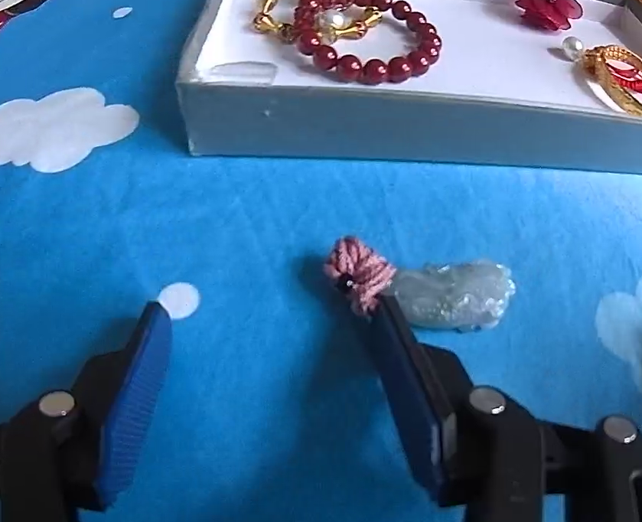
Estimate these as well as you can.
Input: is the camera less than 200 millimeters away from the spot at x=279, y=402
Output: Yes
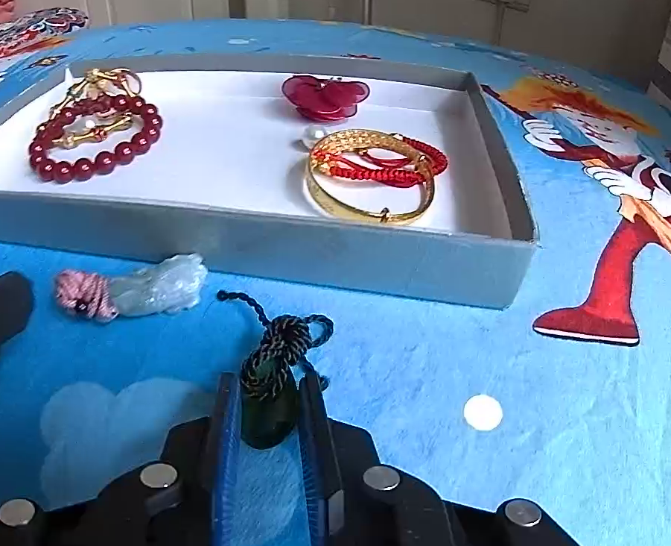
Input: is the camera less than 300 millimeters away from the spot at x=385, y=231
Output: Yes
